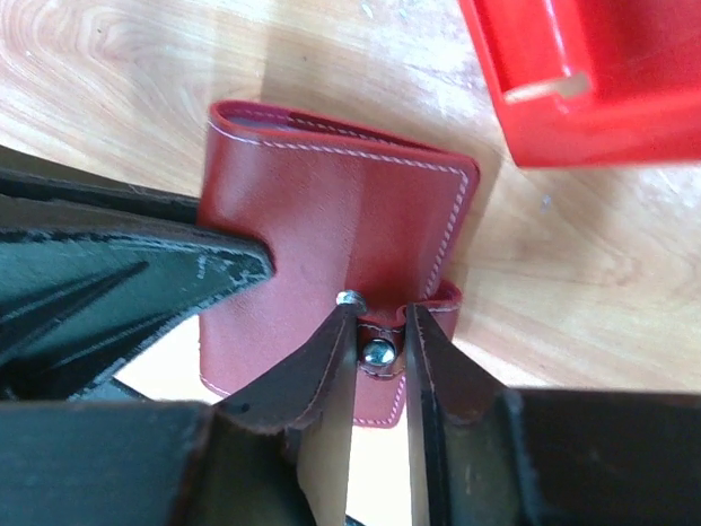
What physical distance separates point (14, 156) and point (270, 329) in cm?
8.3

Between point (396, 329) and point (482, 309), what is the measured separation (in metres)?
0.032

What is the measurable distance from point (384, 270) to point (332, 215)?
2.3cm

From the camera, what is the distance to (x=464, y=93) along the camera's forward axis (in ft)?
0.431

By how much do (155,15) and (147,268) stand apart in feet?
0.308

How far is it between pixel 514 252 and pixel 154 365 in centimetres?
19.2

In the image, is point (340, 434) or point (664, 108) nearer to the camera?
point (664, 108)

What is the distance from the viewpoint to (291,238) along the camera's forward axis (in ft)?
0.463

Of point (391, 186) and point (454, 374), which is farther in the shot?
point (391, 186)

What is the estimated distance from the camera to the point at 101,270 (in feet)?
0.410

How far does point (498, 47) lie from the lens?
0.306 ft

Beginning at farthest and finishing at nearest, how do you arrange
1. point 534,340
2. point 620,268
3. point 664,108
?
point 534,340
point 620,268
point 664,108

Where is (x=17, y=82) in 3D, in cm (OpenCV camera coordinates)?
(-14.0, -7.6, 21.1)

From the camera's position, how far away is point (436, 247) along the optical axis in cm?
14.0

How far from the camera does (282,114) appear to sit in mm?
140

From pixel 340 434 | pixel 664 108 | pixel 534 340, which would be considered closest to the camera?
pixel 664 108

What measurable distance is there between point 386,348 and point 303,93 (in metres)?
0.084

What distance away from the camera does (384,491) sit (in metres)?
0.212

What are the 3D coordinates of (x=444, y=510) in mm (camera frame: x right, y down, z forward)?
(12, 31, 60)

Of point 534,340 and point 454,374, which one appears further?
point 534,340

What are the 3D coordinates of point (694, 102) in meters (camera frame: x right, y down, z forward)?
(0.041, -0.019, 0.054)

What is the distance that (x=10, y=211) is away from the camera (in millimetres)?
110

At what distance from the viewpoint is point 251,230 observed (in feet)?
0.463
